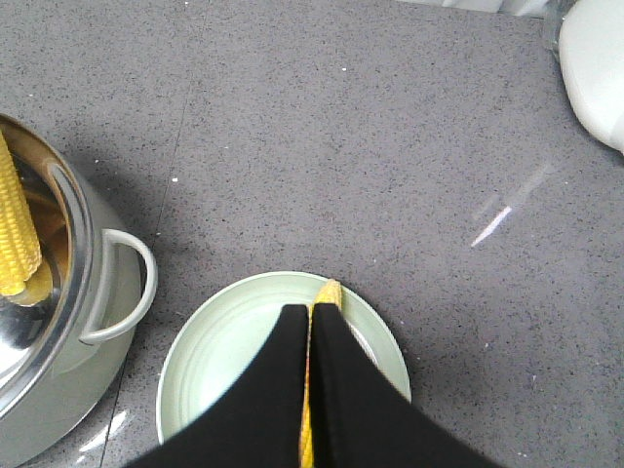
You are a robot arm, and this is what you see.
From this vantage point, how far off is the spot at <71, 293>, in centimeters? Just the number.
28.9
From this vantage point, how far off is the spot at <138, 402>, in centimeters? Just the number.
39.4
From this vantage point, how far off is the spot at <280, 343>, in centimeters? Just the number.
9.4
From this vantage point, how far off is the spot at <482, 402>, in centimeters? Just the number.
41.5
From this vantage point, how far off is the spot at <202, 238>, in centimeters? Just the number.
45.2
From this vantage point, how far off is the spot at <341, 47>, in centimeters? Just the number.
56.1
